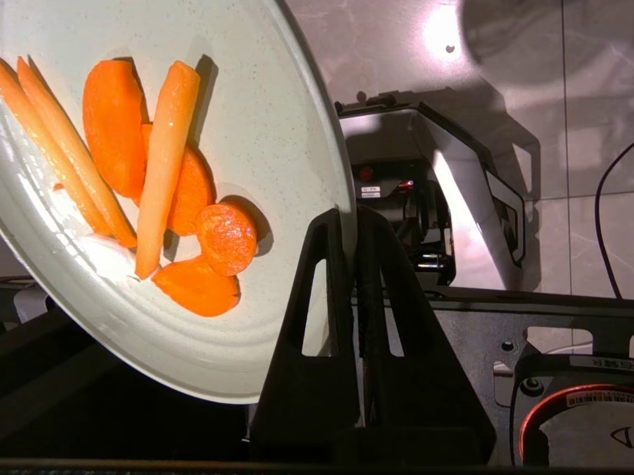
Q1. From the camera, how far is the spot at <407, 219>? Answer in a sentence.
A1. The distance from the camera to the spot at <407, 219> comes out to 95.5 cm.

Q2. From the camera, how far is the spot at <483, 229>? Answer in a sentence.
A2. The distance from the camera to the spot at <483, 229> comes out to 85.2 cm.

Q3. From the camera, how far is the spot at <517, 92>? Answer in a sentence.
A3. The distance from the camera to the spot at <517, 92> comes out to 96.0 cm.

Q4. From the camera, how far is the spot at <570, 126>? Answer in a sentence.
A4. The distance from the camera to the spot at <570, 126> comes out to 94.9 cm.

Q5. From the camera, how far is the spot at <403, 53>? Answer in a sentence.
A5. The distance from the camera to the spot at <403, 53> comes out to 101.5 cm.

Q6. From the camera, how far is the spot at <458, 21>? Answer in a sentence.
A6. The distance from the camera to the spot at <458, 21> comes out to 94.5 cm.

